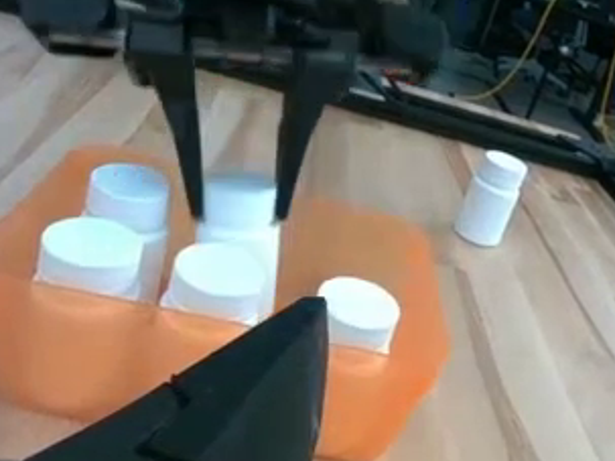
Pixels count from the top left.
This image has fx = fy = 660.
Which is nearer to us in this shot, the spot at column 613, row 55 or the spot at column 143, row 68? Answer in a sentence.
Answer: The spot at column 143, row 68 is closer.
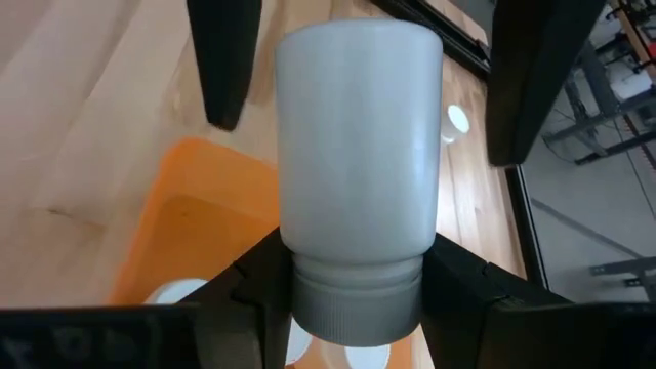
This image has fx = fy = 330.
Which is nearer to us in this shot, the spot at column 98, row 136 or the spot at column 39, row 290? Answer in a sentence.
Answer: The spot at column 39, row 290 is closer.
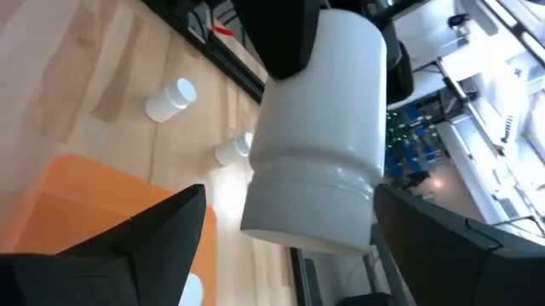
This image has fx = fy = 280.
Which is nearer to us in this shot, the spot at column 502, row 82 or the spot at column 479, row 278? Answer in a sentence.
Answer: The spot at column 479, row 278 is closer.
